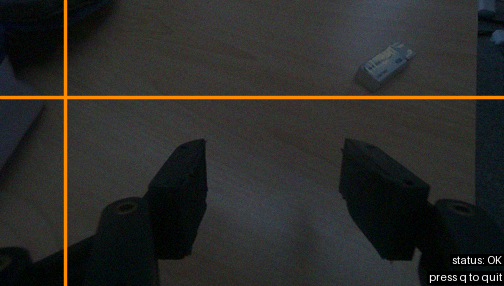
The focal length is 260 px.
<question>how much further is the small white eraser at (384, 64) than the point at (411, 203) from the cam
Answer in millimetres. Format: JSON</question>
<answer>{"result_mm": 104}</answer>
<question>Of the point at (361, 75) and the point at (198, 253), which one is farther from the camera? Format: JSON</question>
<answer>{"result": "point at (361, 75)"}</answer>
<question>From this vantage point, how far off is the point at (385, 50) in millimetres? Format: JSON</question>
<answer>{"result_mm": 180}</answer>
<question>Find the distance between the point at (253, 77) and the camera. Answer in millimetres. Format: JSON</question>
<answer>{"result_mm": 182}</answer>
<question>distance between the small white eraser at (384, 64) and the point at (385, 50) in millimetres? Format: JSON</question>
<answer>{"result_mm": 14}</answer>
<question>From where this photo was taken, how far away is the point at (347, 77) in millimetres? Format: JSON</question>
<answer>{"result_mm": 182}</answer>
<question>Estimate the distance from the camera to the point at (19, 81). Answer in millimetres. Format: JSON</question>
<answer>{"result_mm": 151}</answer>
